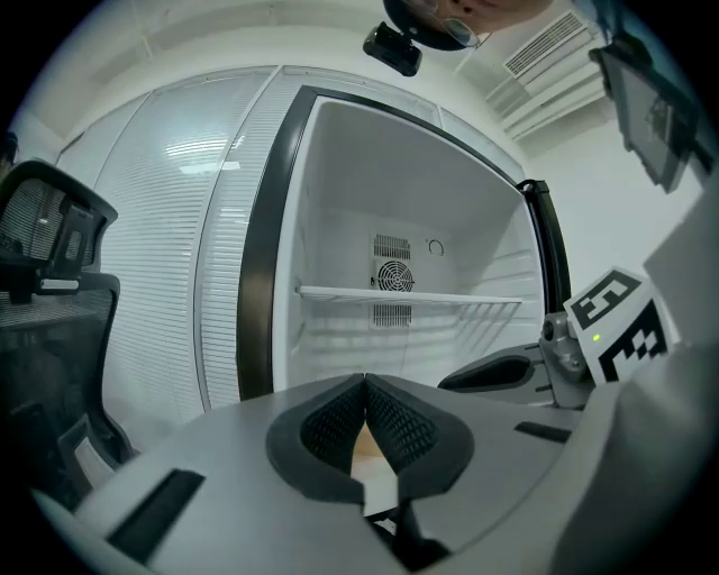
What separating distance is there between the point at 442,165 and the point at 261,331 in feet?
0.963

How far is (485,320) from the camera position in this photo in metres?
0.318

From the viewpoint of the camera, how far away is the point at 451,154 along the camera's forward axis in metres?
0.181

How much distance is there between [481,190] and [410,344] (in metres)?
0.334

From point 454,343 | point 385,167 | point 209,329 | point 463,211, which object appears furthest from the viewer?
point 209,329

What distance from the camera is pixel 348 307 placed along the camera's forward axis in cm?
32.3

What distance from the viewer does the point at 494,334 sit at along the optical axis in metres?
0.295

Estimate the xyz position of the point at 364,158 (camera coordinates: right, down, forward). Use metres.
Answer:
(0.002, -0.179, 0.198)

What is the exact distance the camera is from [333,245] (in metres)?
0.319

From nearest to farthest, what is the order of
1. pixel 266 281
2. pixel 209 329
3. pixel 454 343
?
pixel 266 281
pixel 454 343
pixel 209 329

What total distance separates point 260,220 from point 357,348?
285 millimetres

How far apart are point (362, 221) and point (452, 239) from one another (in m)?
0.241

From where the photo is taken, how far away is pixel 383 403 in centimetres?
8.6

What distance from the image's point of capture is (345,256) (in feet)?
1.067

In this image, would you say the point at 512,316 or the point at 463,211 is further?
the point at 463,211

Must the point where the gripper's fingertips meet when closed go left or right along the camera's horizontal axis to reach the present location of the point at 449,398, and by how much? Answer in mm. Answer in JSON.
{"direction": "right", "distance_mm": 33}

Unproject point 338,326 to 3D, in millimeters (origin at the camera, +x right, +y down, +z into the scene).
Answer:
(-47, 69, 314)

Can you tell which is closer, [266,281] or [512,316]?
[266,281]

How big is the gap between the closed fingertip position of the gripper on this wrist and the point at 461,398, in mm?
58

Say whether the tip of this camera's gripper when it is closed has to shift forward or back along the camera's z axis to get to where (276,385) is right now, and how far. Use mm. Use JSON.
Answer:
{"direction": "back", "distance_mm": 23}

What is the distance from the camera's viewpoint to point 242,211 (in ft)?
1.700

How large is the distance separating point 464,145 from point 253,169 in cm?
73.1

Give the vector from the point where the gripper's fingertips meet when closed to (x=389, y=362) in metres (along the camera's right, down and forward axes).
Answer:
(0.046, 0.099, 0.229)

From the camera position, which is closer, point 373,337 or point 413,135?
point 413,135

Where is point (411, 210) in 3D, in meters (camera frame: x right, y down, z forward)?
(0.099, -0.163, 0.322)

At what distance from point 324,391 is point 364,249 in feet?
0.954

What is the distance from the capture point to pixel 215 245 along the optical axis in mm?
491
